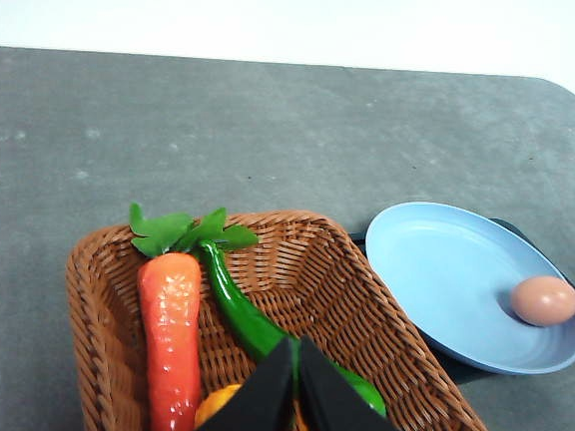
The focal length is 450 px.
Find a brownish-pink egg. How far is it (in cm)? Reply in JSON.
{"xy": [542, 299], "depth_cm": 40.1}
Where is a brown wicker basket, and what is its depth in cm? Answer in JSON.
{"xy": [306, 276], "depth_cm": 36.7}
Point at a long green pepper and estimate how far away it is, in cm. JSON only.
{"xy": [256, 331], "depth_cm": 30.3}
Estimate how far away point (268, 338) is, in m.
0.300
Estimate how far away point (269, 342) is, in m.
0.298
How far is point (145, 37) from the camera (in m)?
0.636
